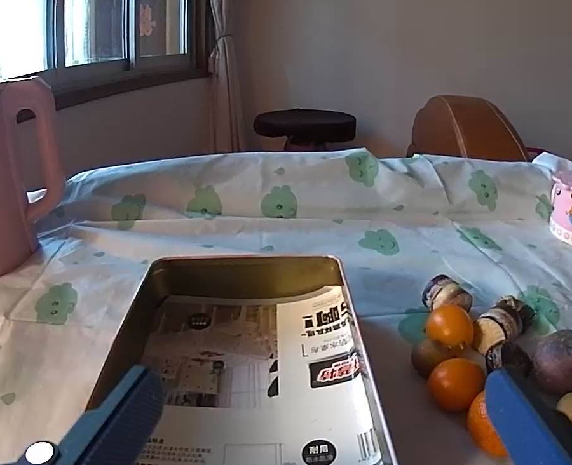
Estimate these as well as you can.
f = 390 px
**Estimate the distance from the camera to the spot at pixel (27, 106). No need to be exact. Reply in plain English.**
From the lens, the spot at pixel (27, 106) is about 0.35 m away.

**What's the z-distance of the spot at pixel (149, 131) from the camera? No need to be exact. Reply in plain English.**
In this image, the depth of the spot at pixel (149, 131) is roughly 1.78 m.

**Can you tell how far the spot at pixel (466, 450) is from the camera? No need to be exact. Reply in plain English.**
The range from the camera to the spot at pixel (466, 450) is 0.18 m.

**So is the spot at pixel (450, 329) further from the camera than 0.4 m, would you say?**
No

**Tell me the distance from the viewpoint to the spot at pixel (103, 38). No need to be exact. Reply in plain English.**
The spot at pixel (103, 38) has a depth from the camera of 1.50 m.

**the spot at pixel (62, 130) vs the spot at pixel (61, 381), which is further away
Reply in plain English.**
Of the spot at pixel (62, 130) and the spot at pixel (61, 381), the one farther from the camera is the spot at pixel (62, 130).

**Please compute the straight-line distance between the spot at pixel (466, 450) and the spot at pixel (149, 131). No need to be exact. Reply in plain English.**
Measured point to point, the spot at pixel (466, 450) and the spot at pixel (149, 131) are 1.88 m apart.

